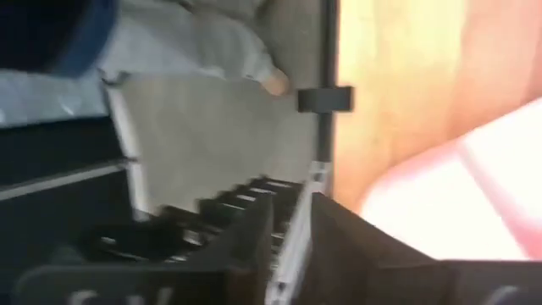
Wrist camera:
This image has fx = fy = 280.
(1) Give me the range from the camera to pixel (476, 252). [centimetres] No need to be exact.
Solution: Roughly 24 cm.
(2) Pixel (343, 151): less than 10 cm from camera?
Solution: Nope.
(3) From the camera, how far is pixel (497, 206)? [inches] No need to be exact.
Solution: Roughly 9 in.
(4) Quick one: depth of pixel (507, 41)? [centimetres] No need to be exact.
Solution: Roughly 20 cm.
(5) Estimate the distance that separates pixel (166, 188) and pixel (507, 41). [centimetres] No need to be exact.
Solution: Roughly 182 cm.
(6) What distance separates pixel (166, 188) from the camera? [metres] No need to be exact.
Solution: Roughly 1.78 m.
